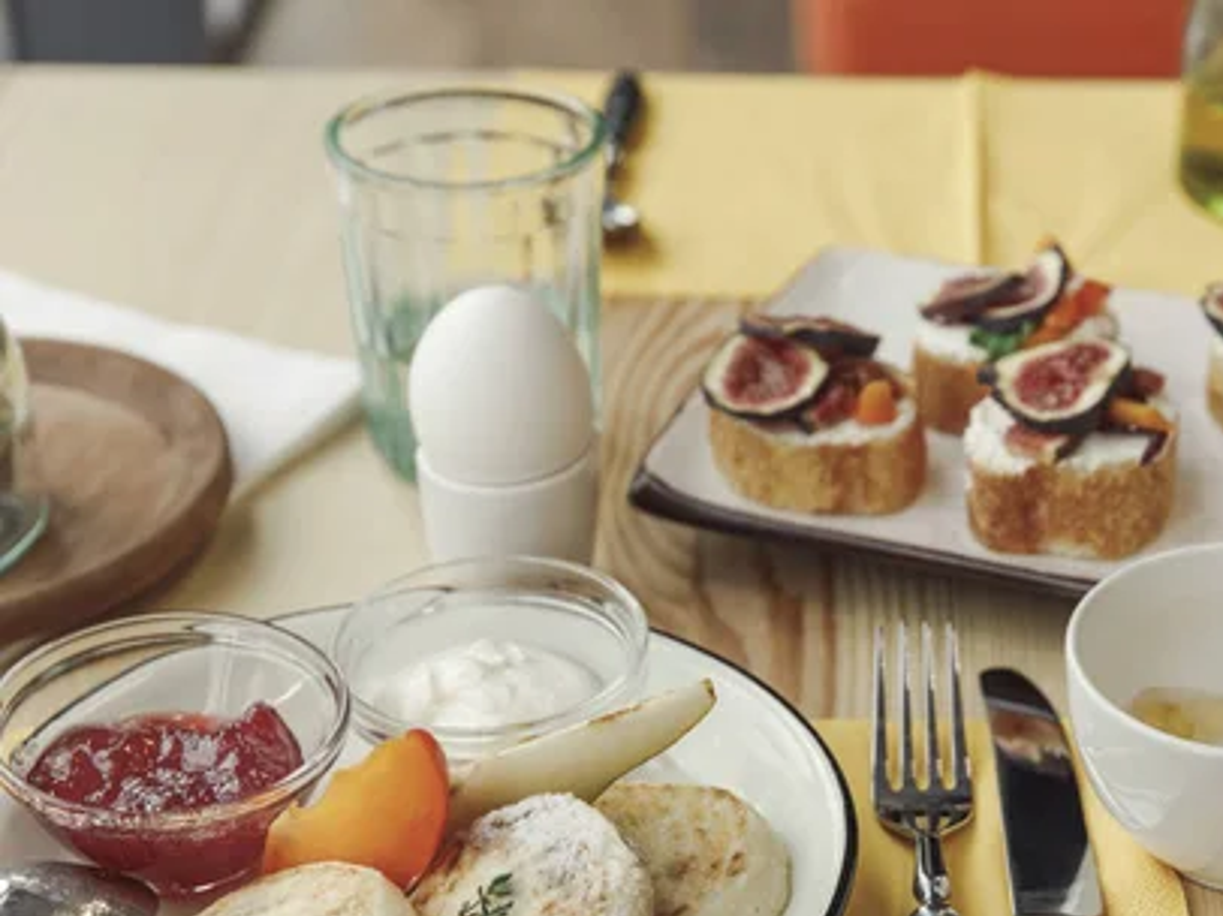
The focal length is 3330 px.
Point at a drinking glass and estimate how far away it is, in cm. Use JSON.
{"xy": [462, 221], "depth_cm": 91.2}
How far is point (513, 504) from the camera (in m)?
0.843
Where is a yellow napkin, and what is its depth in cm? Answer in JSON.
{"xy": [1001, 191], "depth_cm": 109.2}
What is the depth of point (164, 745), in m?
0.749
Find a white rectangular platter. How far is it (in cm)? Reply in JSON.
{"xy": [1209, 465], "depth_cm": 92.9}
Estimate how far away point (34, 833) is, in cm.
74.0
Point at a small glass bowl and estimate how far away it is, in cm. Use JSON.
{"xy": [498, 616], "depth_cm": 81.6}
